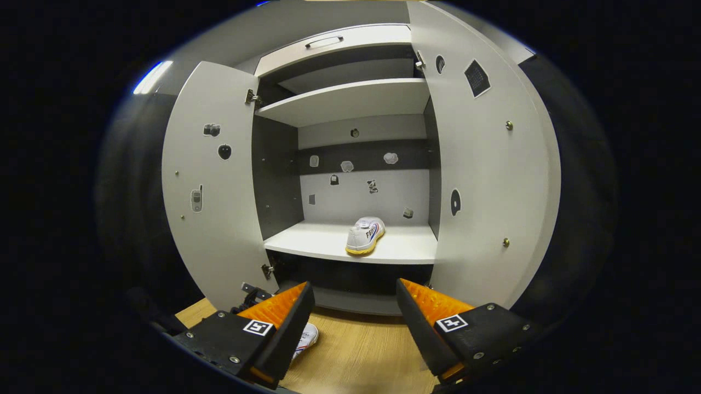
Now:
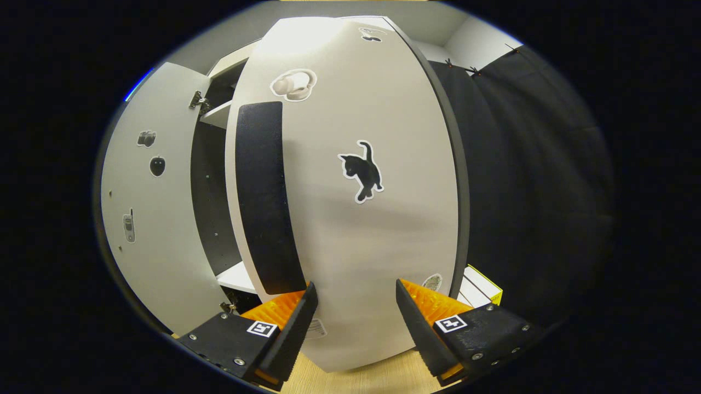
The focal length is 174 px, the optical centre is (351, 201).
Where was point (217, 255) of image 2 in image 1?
[266, 223]
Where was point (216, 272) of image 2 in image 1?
[264, 237]
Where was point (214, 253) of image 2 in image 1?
[264, 222]
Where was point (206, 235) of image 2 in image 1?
[260, 207]
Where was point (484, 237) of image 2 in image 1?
hidden
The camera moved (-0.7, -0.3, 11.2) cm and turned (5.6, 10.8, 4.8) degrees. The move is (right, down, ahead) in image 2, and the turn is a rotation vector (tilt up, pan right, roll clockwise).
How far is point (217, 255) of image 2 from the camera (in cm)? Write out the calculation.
Same point in image 1: (266, 223)
Lens distortion: too large to triangulate
Estimated depth ≈ 33.4 cm
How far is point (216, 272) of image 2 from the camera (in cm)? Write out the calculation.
Same point in image 1: (264, 237)
Lens distortion: too large to triangulate
Estimated depth ≈ 30.9 cm
